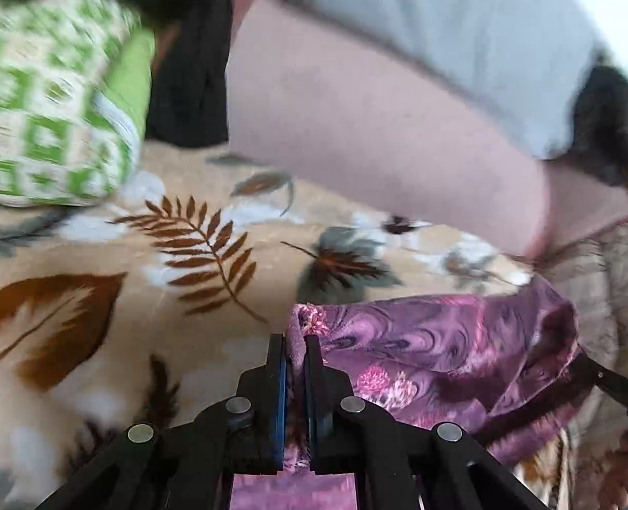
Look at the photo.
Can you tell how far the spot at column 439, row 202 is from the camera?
roughly 44.8cm
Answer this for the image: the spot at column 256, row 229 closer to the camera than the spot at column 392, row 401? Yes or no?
no
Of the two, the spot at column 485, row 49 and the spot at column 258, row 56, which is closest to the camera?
the spot at column 258, row 56
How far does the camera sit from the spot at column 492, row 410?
roughly 15.4cm
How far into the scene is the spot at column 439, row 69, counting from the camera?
roughly 40.6cm
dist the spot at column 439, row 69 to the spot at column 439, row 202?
roughly 21.8cm
